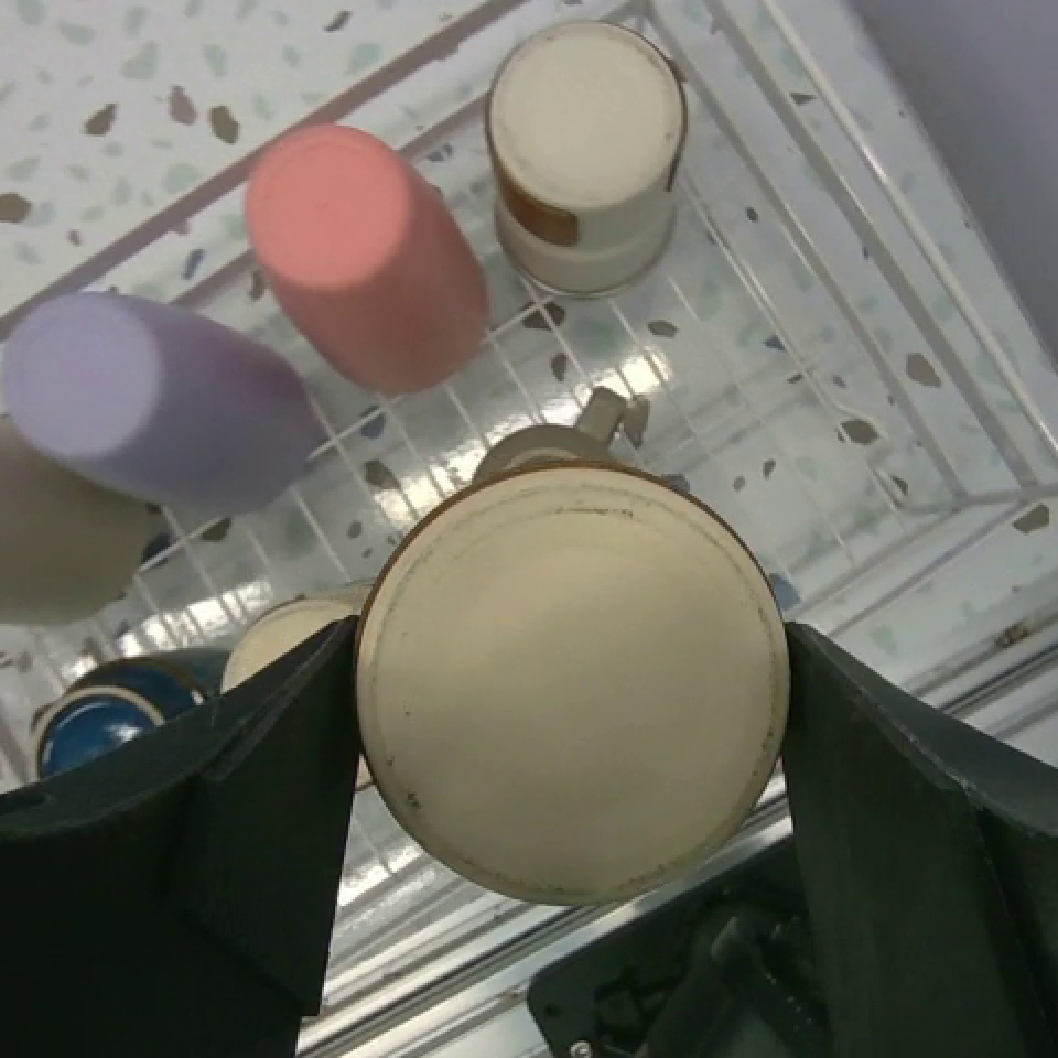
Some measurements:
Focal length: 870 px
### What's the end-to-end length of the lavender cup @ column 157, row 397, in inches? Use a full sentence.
The actual length of the lavender cup @ column 157, row 397 is close to 4.8 inches.

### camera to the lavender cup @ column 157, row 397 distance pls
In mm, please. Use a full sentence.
The estimated depth of the lavender cup @ column 157, row 397 from the camera is 266 millimeters.

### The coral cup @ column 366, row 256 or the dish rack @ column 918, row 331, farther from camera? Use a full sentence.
From the camera's viewpoint, the farther of the coral cup @ column 366, row 256 and the dish rack @ column 918, row 331 is the dish rack.

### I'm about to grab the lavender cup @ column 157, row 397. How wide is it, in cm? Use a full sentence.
A grasp on the lavender cup @ column 157, row 397 requires a jaw opening of about 6.5 centimeters.

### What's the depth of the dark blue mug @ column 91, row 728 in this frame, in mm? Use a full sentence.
The dark blue mug @ column 91, row 728 lies at roughly 289 millimeters from the camera.

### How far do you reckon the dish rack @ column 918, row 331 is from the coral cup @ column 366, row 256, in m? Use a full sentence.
Taking depth into account, the dish rack @ column 918, row 331 and the coral cup @ column 366, row 256 are 0.273 meters apart.

